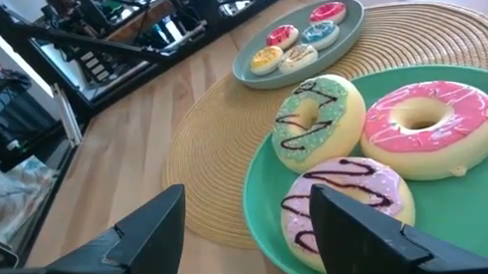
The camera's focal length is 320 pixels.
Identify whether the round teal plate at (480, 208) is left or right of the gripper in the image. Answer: right
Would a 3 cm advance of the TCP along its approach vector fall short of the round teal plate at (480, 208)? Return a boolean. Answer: true
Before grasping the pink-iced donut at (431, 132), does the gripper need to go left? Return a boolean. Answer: false
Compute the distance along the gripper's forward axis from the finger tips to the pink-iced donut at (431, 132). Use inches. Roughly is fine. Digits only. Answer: 4
